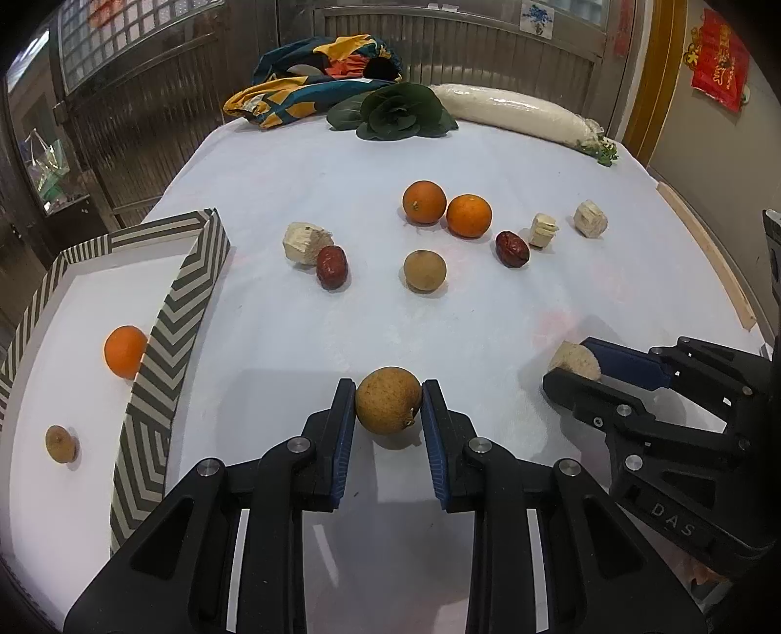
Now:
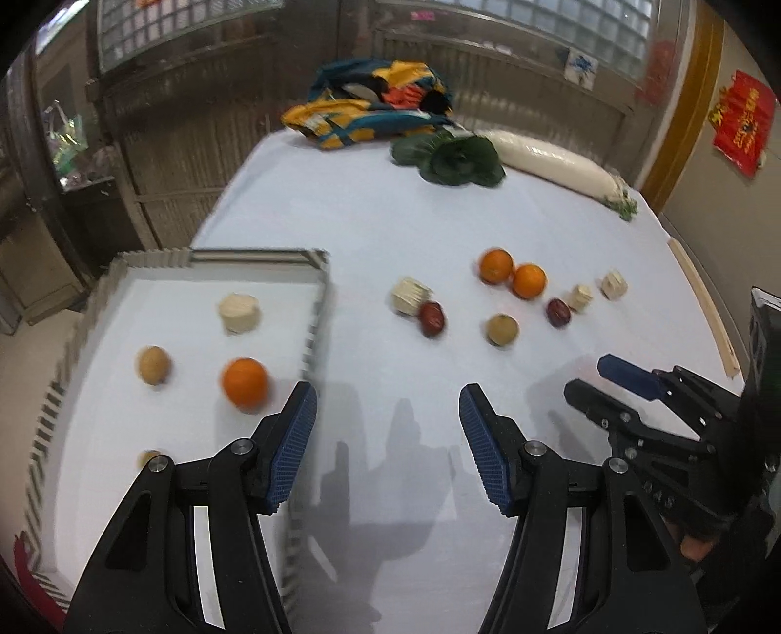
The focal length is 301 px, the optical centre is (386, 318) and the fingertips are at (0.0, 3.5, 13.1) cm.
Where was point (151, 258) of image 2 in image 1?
[82, 250]
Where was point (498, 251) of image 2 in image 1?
[422, 183]
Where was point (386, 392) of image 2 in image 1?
[265, 359]
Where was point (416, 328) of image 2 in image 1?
[314, 281]
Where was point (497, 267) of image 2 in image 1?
[418, 198]
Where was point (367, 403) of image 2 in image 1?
[242, 371]
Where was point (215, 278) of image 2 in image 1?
[130, 260]
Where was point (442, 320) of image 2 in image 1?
[343, 265]
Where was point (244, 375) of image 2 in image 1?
[121, 342]
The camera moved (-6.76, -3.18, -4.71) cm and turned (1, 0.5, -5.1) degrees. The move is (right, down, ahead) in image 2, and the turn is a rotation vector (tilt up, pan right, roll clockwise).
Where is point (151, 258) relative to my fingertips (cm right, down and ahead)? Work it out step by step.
Same point in image 1: (82, 250)
Lens distortion: too large to triangulate
Depth: about 21.7 cm
Right of the camera: about -22.4 cm
Down from the camera: about -5.7 cm
From the fingertips = (right, down, depth) - fingertips = (-22.4, -5.7, 21.7) - (0.0, 3.5, 13.1) = (-22.4, -9.2, 8.6) cm
Between the fingers? no
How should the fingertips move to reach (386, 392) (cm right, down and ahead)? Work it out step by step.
Same point in image 1: (265, 359)
Lens distortion: small
Without the rotation = (265, 359) rotated by (-1, -0.5, 5.1) degrees = (258, 353)
Parallax in x = 258 - 386 = -128 px
Pixels from centre = 258 - 386 = -128 px
Depth = (focal length * move right - pixels from centre * move ahead) / parallax = (301 * (-6.76) - (-128) * (-4.71)) / (-128) = (-2034.76 - 602.88) / (-128) = -2637.64 / (-128) = 20.6 cm
Right of the camera: about 0.0 cm
Down from the camera: about 5.2 cm
From the fingertips = (right, down, depth) - fingertips = (0.0, 5.2, 20.6) - (0.0, 3.5, 13.1) = (0.0, 1.7, 7.5) cm
Between the fingers? no
